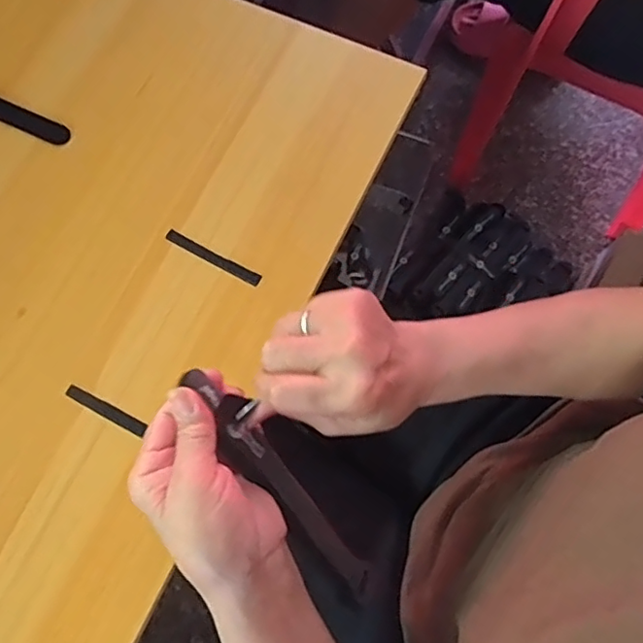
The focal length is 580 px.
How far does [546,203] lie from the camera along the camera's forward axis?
1105mm

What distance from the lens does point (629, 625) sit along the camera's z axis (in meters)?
0.26

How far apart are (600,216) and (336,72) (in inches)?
31.36

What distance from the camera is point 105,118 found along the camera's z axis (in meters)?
0.49

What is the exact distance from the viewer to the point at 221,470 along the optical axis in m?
0.32

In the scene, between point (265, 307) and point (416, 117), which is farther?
point (416, 117)

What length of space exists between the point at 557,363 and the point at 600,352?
2.9 cm

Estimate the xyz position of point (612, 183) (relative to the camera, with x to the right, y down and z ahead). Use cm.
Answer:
(55.7, -26.5, 111.5)

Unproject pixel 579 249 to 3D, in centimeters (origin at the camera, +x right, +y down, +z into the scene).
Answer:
(47.7, -13.4, 107.8)

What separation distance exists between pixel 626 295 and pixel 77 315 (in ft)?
1.33

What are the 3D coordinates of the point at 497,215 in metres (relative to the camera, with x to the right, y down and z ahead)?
(0.302, -0.182, 0.998)

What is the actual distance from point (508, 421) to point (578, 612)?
0.787 feet

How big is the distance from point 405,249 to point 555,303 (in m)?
0.63

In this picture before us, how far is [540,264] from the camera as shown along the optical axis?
1.03 meters

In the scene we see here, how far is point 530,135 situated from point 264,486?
3.308 feet

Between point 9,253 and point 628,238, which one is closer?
point 9,253

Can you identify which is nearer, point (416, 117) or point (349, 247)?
point (349, 247)

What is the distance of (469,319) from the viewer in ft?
1.30

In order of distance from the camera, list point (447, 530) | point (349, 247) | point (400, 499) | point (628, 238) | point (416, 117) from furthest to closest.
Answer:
point (416, 117) > point (349, 247) > point (628, 238) > point (400, 499) > point (447, 530)

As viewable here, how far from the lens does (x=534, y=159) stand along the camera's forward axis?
111.7cm

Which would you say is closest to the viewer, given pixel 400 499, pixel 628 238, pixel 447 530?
pixel 447 530

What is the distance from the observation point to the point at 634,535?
0.29 m

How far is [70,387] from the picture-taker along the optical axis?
436mm
